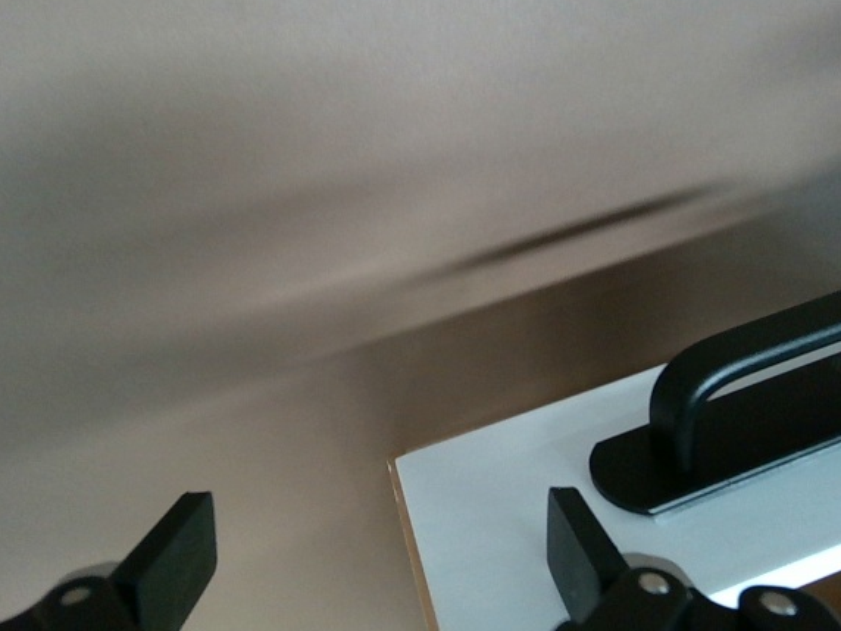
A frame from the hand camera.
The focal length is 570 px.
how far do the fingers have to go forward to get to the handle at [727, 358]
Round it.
It's 3 cm.

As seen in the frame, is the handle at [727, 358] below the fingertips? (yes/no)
No.

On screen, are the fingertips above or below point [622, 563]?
In the picture, the fingertips are above point [622, 563].

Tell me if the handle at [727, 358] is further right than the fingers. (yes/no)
Yes.

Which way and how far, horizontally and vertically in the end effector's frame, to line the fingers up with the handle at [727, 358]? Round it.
Move 12 cm right and 3 cm up.

